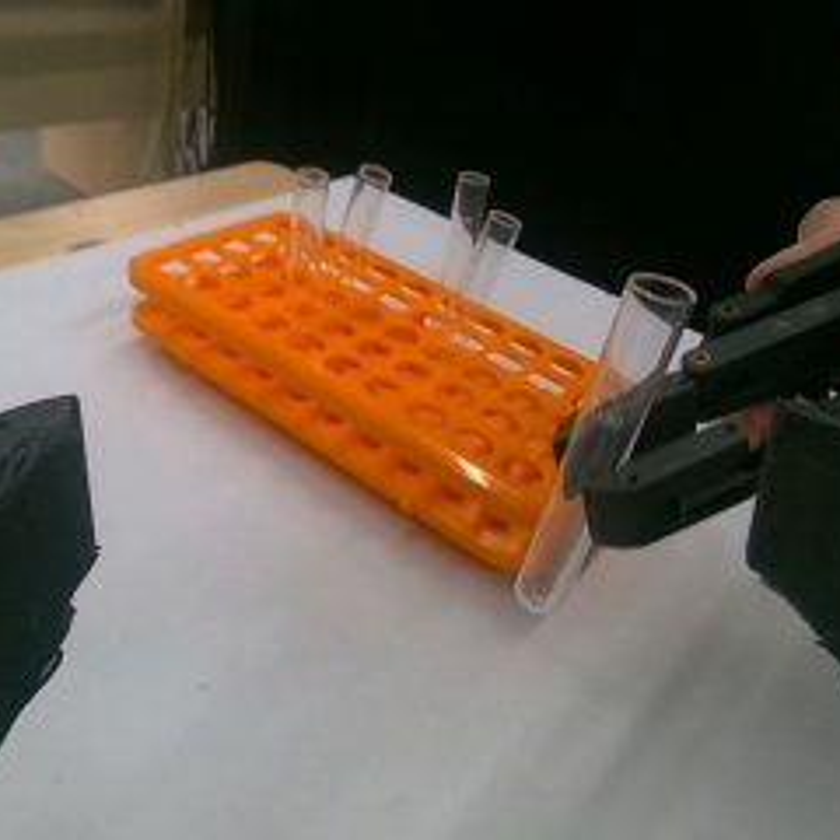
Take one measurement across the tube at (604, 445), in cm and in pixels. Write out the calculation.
Real span ≈ 1.3 cm
Opposite edges: (572, 432), (624, 453)
Apparent span = √((624 - 572)² + (453 - 432)²) = 56 px
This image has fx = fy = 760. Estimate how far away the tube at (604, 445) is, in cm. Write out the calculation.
Distance = focal length × real span / apparent span = 760 × 1.3 / 56 = 17.6 cm
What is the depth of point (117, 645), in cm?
26.1
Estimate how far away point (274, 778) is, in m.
0.233
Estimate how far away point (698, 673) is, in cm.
29.2
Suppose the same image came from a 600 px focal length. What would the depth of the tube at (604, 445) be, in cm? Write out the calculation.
Distance = focal length × real span / apparent span = 600 × 1.3 / 56 = 13.9 cm
